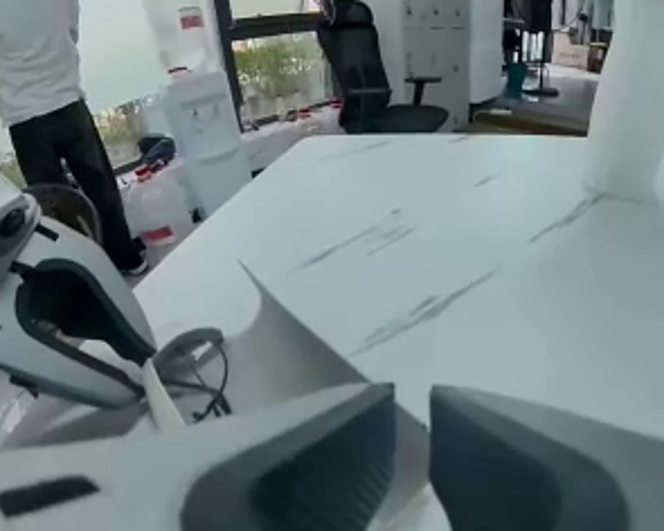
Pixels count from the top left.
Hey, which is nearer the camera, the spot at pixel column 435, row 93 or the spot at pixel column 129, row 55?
The spot at pixel column 129, row 55.

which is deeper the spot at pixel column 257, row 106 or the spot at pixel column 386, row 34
The spot at pixel column 257, row 106.

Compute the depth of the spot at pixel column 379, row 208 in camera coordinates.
~1.2 feet.

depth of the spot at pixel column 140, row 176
~5.1 feet.

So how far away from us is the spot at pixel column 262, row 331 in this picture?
~0.8 feet.

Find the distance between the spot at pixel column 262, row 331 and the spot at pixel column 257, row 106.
~8.4 feet.

